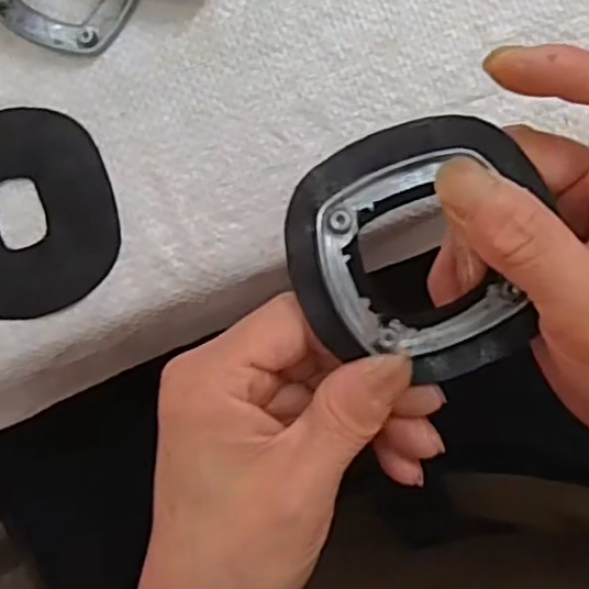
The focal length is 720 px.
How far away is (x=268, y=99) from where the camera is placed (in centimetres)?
27.8

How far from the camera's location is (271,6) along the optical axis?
10.79 inches

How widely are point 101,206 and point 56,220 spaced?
19 millimetres

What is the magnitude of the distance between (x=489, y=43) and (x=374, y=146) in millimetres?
87

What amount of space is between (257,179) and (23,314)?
0.108 metres

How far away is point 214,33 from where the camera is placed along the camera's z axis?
0.906 feet

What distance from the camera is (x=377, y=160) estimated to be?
0.223m

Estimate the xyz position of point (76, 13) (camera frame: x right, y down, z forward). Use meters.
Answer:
(-0.089, -0.115, 0.276)

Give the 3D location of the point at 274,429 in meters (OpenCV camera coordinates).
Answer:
(-0.007, 0.039, 0.224)

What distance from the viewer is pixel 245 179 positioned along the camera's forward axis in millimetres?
281

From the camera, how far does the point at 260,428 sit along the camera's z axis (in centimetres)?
22.2

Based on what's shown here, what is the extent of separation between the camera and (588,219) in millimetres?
222

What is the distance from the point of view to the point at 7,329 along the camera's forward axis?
28.9 cm

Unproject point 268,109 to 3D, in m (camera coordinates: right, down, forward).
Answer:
(-0.011, -0.075, 0.279)

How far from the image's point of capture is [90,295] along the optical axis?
0.287 metres
